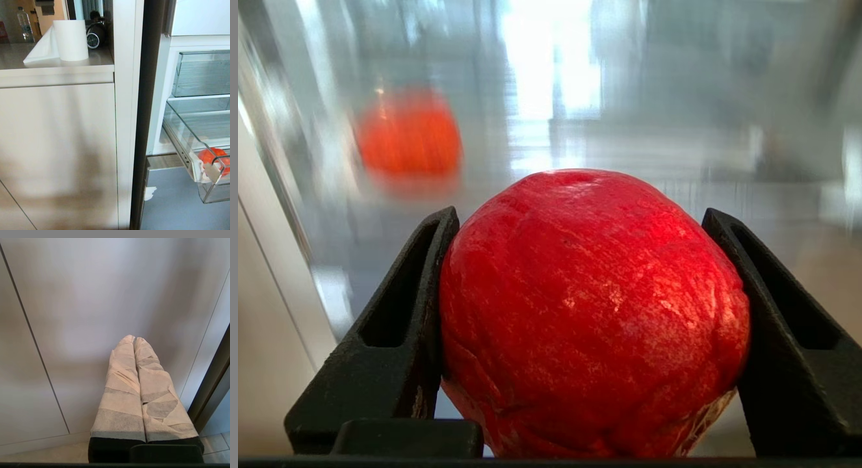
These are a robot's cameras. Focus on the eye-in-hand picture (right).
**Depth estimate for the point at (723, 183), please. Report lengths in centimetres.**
51.4

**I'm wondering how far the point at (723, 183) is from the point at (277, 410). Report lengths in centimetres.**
85.6

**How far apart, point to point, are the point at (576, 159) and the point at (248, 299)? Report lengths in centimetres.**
50.7

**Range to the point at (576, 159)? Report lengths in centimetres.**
48.8

